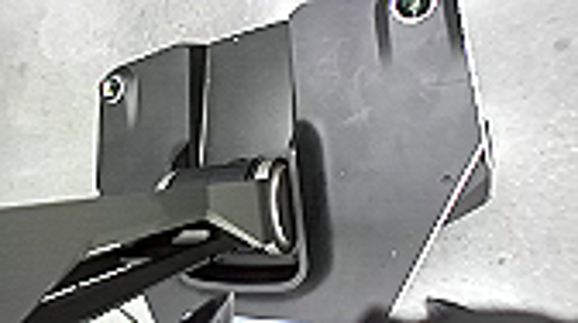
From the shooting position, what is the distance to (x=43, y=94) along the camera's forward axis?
1133 millimetres

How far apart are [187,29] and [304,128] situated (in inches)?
24.96

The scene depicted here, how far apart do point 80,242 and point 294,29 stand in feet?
1.344

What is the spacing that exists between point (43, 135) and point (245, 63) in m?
1.010

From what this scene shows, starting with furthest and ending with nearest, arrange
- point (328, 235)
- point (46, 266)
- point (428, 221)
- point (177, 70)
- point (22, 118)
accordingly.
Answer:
point (22, 118) → point (177, 70) → point (328, 235) → point (428, 221) → point (46, 266)

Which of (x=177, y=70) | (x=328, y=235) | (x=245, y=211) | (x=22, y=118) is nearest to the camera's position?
(x=245, y=211)

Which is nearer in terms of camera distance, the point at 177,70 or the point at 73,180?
the point at 177,70

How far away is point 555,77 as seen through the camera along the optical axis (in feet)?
1.874

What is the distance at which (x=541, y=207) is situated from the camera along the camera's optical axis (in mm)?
579

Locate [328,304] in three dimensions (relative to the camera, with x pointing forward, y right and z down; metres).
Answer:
(0.396, 0.051, 0.182)

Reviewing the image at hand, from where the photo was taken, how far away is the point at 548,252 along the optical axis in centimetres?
57.5

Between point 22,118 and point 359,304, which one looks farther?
point 22,118

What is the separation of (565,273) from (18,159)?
168.0cm

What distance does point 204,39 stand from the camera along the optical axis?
33.98 inches

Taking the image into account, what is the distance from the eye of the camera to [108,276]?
0.216m

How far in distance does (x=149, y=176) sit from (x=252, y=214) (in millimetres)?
305

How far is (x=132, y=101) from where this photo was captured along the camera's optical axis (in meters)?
0.598

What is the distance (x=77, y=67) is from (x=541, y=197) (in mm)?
1344

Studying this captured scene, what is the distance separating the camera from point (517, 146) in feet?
1.946

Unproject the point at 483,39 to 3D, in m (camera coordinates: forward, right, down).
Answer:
(0.613, 0.385, -0.242)

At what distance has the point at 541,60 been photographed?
1.898 feet

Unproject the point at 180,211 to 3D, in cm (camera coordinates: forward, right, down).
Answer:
(25.4, -8.8, 4.1)

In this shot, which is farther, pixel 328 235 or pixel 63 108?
pixel 63 108
